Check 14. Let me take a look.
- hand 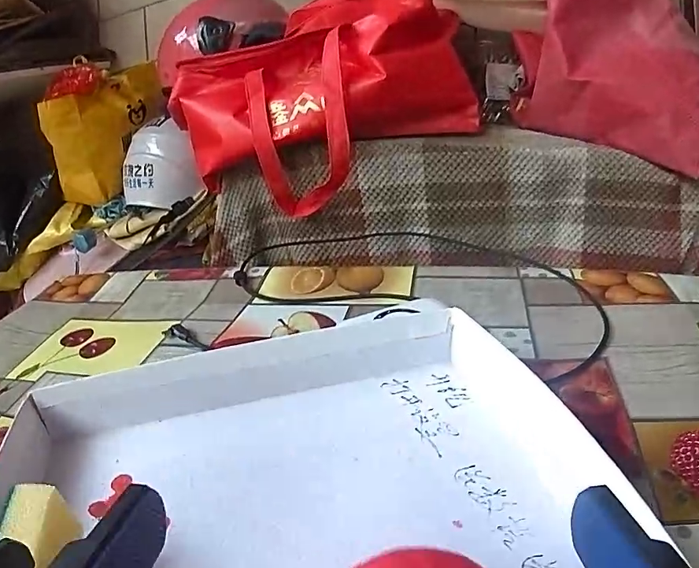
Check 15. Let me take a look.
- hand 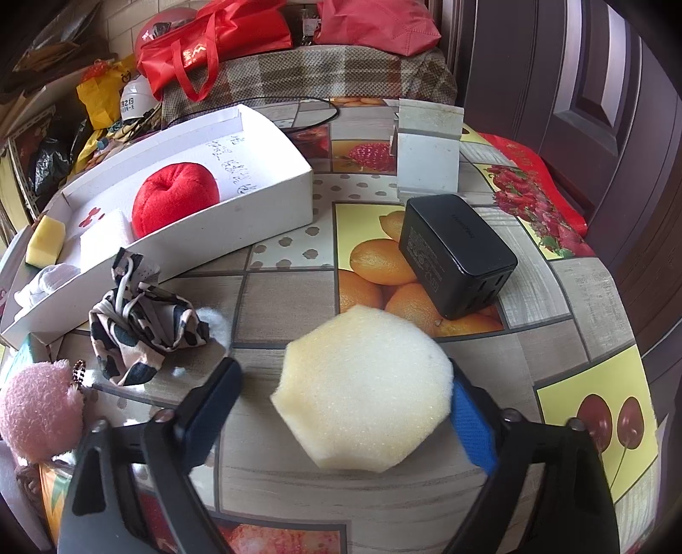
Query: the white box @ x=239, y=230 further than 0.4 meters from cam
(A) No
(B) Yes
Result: A
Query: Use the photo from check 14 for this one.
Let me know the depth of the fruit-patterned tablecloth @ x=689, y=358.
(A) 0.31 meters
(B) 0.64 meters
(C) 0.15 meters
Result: A
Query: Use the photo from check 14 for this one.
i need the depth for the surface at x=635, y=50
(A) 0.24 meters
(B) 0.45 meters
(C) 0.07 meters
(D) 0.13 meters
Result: B
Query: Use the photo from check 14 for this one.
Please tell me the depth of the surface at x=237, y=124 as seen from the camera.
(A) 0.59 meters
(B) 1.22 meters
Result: A
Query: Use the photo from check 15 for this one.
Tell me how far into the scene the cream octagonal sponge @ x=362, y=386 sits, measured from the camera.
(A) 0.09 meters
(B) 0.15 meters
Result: A
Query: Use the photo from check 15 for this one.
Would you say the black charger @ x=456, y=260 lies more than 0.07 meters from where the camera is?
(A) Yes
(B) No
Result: A
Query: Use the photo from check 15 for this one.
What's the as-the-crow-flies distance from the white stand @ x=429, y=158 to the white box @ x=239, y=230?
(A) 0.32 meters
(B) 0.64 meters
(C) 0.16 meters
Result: C
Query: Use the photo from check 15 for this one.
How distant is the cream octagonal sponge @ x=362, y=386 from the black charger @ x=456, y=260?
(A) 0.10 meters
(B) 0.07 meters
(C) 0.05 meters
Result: B
